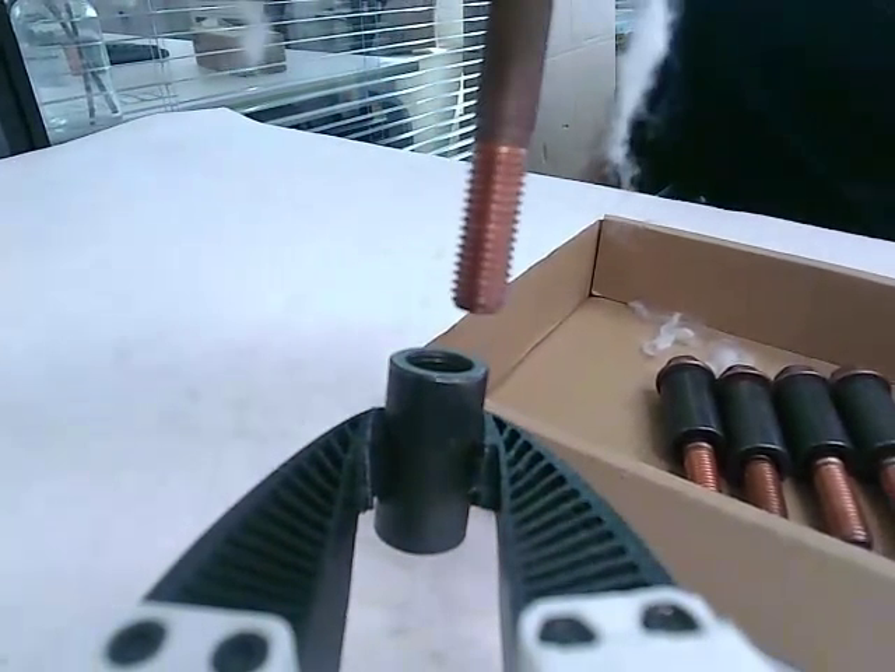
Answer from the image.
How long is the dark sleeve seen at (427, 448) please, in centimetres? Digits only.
4.1
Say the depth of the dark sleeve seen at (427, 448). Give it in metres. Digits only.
0.119
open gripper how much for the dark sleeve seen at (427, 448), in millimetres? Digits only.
22
